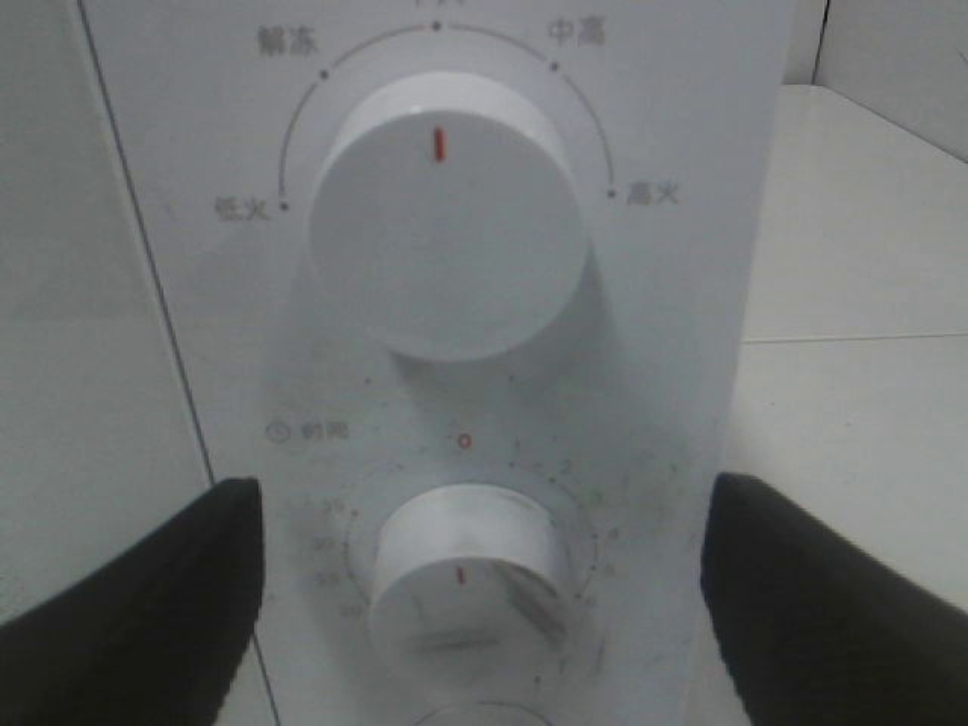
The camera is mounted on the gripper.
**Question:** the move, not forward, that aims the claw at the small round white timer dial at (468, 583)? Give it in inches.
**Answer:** left: 0.1, down: 0.5

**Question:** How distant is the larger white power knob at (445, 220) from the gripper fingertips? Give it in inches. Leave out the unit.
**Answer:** 2.1

